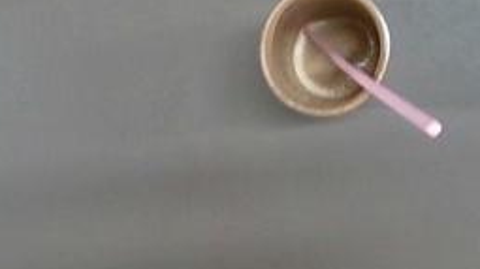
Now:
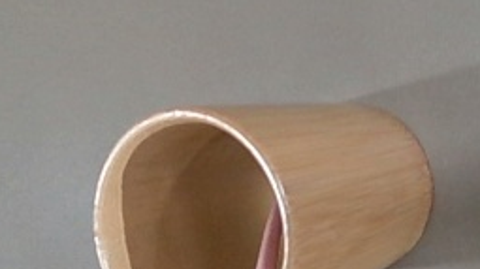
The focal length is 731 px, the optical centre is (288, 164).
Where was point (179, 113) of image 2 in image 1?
out of view
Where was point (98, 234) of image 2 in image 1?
[262, 44]
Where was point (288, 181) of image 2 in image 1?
[387, 32]
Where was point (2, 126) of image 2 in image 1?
out of view
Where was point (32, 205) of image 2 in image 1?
[76, 33]
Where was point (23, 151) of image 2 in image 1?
out of view
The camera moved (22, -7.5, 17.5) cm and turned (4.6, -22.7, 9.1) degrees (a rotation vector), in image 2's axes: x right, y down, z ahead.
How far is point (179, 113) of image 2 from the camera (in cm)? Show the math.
Same point in image 1: out of view, so can't triangulate
Depth ≈ 23.8 cm
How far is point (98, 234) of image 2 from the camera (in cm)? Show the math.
Same point in image 1: (262, 44)
Lens distortion: small
Corrected for the turn = (262, 44) rotated by (-4.6, 22.7, -9.1) degrees = (546, 80)
Shift in x = 546 − 98 = 448 px
Pixels from centre = 546 − 288 = 258 px
Depth = (focal length × move right − pixels from centre × move ahead) ÷ shift = (731 × 22 − 258 × 17.5) ÷ 448 = (16082 − 4515) ÷ 448 = 11567 ÷ 448 = 25.8 cm
